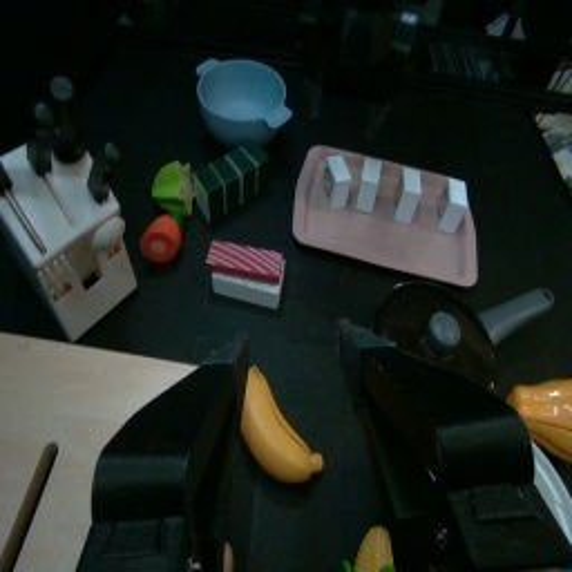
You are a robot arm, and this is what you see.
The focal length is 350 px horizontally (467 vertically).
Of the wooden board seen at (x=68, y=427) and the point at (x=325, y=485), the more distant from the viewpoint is the point at (x=325, y=485).
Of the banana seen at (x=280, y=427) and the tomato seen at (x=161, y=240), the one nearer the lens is the banana.
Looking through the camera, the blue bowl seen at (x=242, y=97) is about 60 cm away.
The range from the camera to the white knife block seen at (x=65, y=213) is 29 cm.
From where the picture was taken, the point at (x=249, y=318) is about 41 cm away.
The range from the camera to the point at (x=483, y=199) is 56 cm.
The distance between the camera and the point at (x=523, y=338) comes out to 44 cm.
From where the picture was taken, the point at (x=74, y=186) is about 30 cm away.
